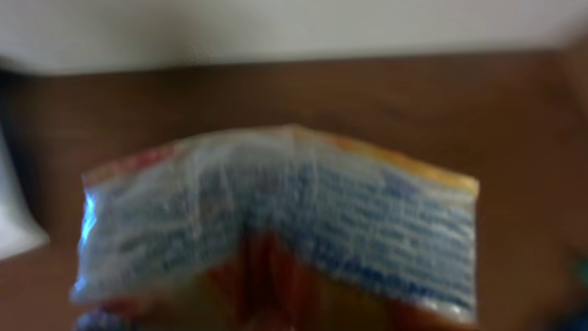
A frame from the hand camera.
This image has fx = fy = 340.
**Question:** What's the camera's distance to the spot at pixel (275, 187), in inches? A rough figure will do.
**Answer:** Looks like 3 in.

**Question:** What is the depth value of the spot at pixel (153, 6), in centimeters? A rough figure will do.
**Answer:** 24 cm from the camera.

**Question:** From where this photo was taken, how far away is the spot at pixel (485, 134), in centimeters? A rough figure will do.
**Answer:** About 46 cm from the camera.

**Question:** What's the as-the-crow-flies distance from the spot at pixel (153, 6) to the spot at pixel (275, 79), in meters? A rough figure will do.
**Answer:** It comes to 0.15 m.

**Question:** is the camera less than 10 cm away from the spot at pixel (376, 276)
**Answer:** yes

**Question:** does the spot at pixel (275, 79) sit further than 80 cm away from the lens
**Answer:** no

